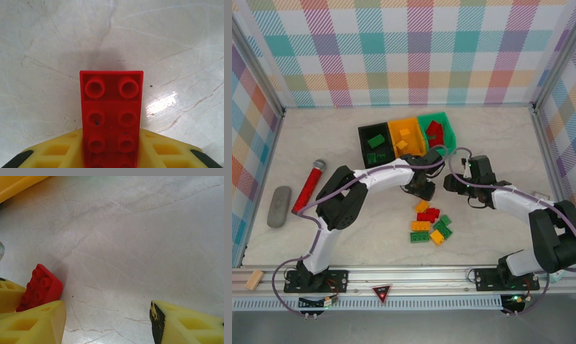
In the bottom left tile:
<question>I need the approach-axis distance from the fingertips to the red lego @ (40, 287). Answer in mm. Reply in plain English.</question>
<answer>Still 56 mm.</answer>
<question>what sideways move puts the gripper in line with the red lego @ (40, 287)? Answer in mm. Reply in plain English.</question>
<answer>68 mm to the left or so.</answer>
